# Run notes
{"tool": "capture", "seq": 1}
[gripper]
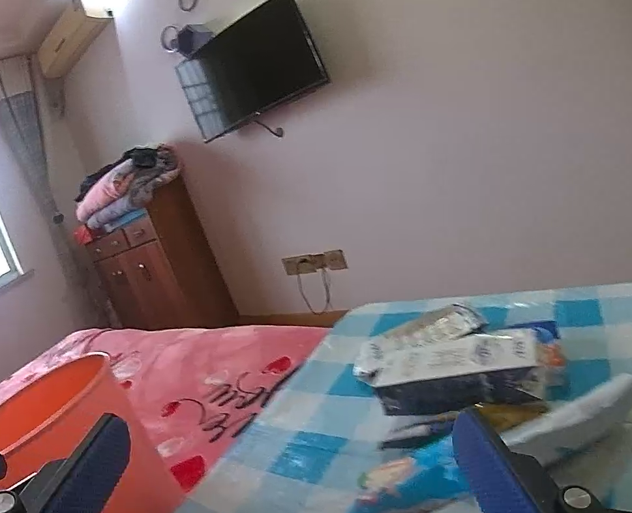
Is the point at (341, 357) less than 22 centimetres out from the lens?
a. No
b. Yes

a

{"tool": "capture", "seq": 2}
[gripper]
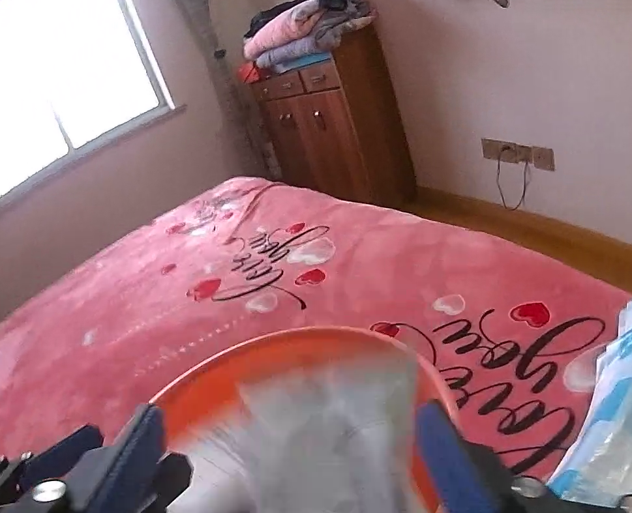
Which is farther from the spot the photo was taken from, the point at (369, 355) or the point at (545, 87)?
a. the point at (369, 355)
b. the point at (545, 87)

b

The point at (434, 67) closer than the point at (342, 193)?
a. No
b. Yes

b

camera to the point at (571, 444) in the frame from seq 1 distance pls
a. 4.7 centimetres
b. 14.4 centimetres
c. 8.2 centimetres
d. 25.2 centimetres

b

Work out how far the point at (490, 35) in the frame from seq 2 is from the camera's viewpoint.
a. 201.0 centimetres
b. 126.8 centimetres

b

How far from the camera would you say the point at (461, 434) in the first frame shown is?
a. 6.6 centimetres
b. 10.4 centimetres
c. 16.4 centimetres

b

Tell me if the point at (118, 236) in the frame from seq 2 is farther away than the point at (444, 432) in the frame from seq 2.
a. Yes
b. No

a

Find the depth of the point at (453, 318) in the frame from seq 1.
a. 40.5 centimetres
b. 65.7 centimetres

a

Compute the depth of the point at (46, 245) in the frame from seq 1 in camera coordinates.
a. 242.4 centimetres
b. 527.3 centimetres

a

